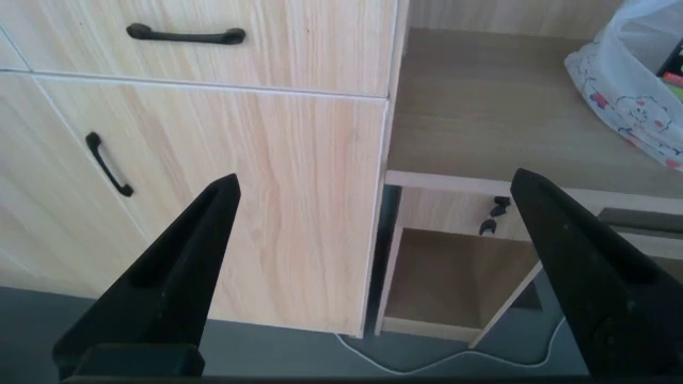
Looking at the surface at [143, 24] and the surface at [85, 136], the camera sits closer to the surface at [143, 24].
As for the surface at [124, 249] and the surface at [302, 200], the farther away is the surface at [124, 249].
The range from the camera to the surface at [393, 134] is 544 mm.
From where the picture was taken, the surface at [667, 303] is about 74 mm away.
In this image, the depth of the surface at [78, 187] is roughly 668 mm.
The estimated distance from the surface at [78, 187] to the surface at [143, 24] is 428 mm.
